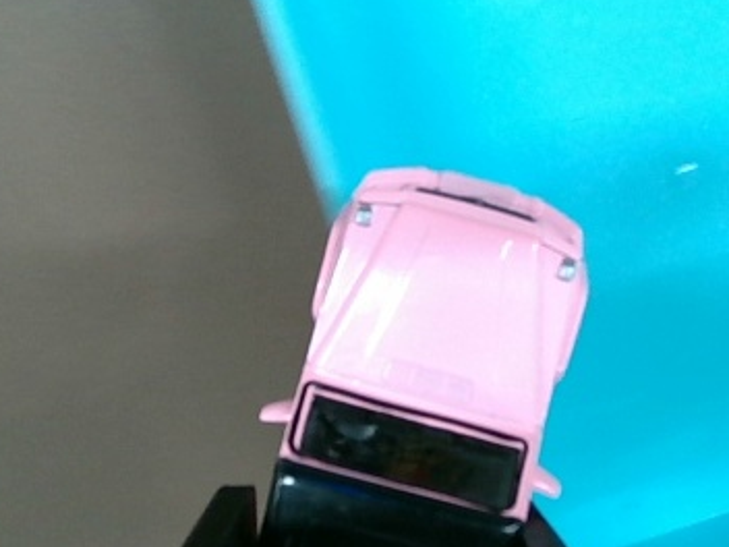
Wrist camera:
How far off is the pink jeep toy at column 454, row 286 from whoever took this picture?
14.7 centimeters
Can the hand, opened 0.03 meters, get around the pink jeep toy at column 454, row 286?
nope
